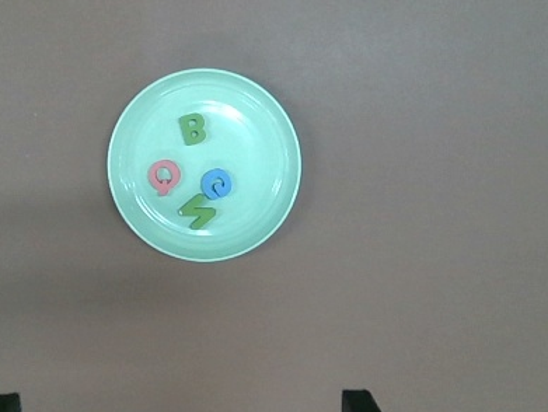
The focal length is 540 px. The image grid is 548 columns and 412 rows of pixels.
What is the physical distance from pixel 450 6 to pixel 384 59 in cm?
8.4

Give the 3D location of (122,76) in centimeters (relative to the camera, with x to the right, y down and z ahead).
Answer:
(-15.9, -13.6, 55.5)

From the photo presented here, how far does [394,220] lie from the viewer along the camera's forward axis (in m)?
0.604

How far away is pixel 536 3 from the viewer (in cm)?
57.8

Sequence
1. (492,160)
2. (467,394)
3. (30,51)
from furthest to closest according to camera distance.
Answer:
(467,394) > (492,160) > (30,51)

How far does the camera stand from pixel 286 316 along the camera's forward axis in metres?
0.611

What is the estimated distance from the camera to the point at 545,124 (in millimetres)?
600

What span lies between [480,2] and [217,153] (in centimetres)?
30.9

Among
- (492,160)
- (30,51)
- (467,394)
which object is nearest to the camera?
(30,51)

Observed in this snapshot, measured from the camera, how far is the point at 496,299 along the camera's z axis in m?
0.627

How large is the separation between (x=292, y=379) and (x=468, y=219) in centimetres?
26.4

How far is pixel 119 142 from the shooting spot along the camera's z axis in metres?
0.544

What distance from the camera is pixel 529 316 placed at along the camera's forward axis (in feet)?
2.079

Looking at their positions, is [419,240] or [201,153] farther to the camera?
[419,240]

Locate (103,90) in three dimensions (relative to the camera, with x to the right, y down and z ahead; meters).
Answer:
(-0.180, -0.122, 0.556)

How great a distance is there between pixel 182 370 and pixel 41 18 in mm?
413

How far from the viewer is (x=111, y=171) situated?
542mm

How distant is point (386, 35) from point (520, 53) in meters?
0.141

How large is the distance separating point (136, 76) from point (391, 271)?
1.137ft

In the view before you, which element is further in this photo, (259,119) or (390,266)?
(390,266)

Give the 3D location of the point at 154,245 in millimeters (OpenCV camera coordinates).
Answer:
(-125, 42, 561)

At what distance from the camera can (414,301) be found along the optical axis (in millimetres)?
620

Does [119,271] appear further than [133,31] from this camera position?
Yes
